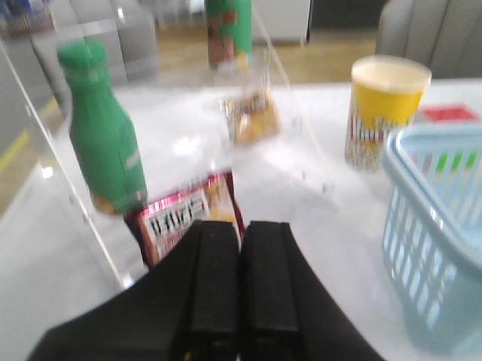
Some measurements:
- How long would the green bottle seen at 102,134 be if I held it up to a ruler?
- 18.7 centimetres
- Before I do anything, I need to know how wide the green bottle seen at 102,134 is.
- 6.0 centimetres
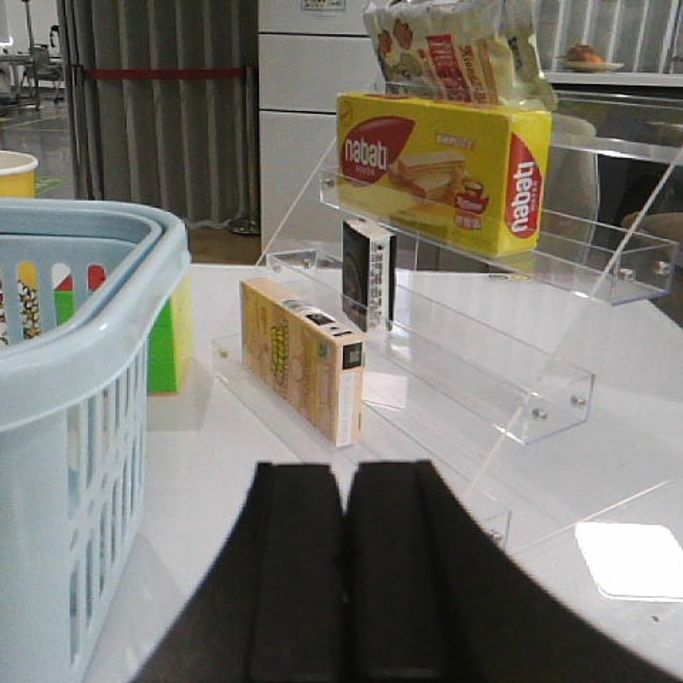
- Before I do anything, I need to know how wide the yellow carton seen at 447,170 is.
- 9.0 centimetres
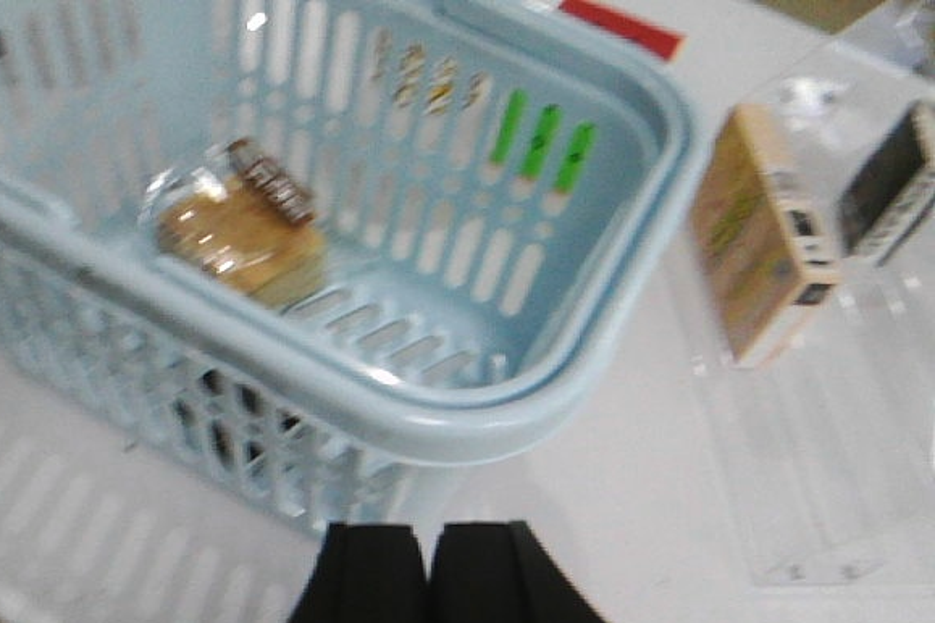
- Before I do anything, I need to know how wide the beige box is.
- 8.4 centimetres
